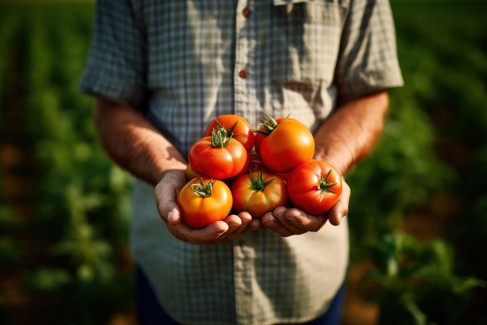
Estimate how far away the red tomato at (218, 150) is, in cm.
81.2
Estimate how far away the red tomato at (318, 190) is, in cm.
80.8
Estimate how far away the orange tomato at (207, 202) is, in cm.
80.5
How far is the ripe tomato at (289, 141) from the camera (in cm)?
82.6
